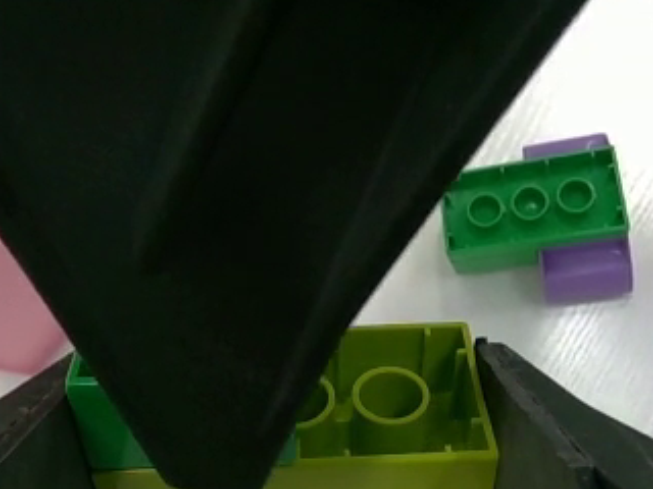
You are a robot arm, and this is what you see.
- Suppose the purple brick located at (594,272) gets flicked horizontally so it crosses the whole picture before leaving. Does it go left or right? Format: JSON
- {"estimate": "left"}
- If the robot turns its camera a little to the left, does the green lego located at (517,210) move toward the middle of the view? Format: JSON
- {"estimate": "no"}
